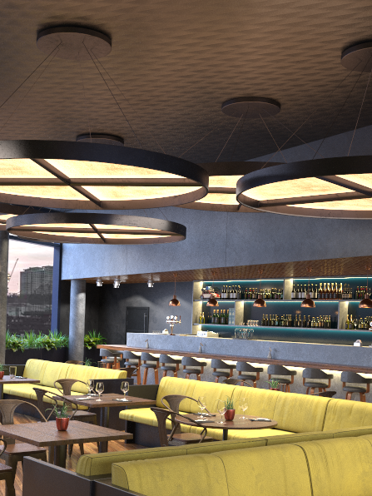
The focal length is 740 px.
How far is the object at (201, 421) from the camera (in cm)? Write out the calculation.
Opposite edges: (192, 420), (214, 423)
True size ≈ 21.4 cm
Size in pixels = √((214 - 192)² + (423 - 420)²) = 22 px
Distance = focal length · true size / size in pixels = 740 · 21.4 / 22 = 719.8 cm
